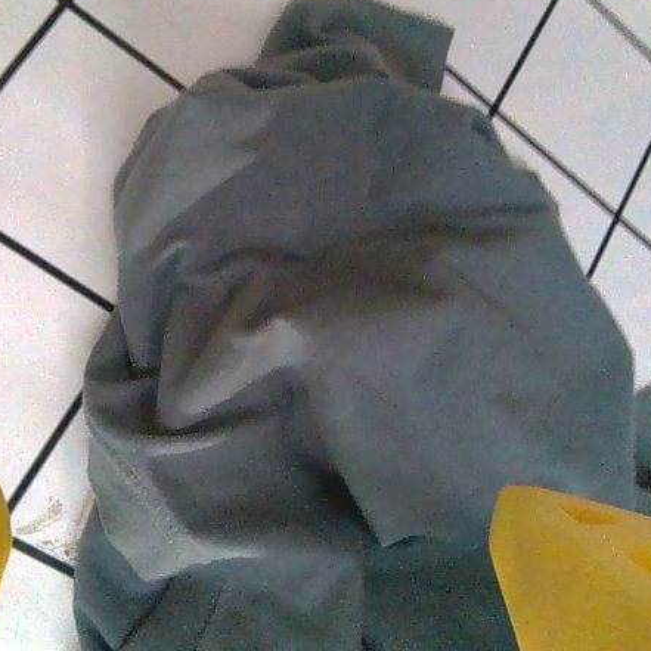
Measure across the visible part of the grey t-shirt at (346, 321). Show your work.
Actual size ~ 20.6 cm
Opposite edges: (111, 321), (611, 321)
Size in pixels = 611 - 111 = 500 px
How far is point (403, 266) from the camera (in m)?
0.227
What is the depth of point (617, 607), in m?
0.065
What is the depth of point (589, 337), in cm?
23.6
